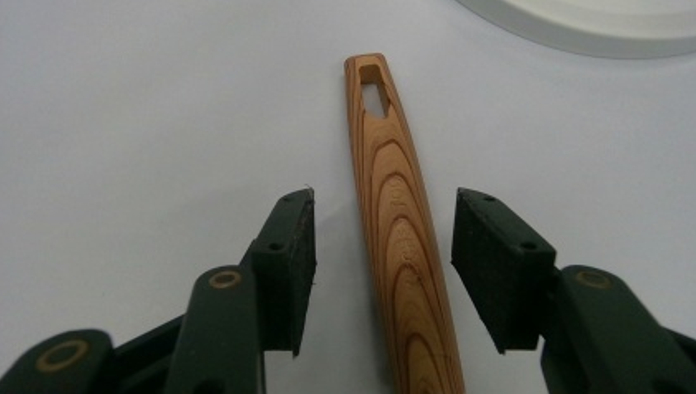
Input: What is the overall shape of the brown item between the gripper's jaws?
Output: Long, narrow and tapered
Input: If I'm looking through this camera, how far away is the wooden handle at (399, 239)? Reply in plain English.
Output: The wooden handle at (399, 239) is at a depth of 11.5 centimeters.
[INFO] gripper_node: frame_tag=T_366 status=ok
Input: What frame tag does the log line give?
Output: T_366
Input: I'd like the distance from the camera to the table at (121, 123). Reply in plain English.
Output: The table at (121, 123) sits 13.3 centimeters from the camera.
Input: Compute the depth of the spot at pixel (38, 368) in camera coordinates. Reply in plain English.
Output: The spot at pixel (38, 368) sits 4.8 centimeters from the camera.
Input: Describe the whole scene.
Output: A dark gripper with two open jaws is positioned on either side of a brown, wood-grained handle with a hole near its end. The handle is over a plain white surface, and part of a white, rounded object shows in the top right corner.
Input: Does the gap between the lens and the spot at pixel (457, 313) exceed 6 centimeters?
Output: yes
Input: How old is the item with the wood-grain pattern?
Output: The photo can't show how old it is.
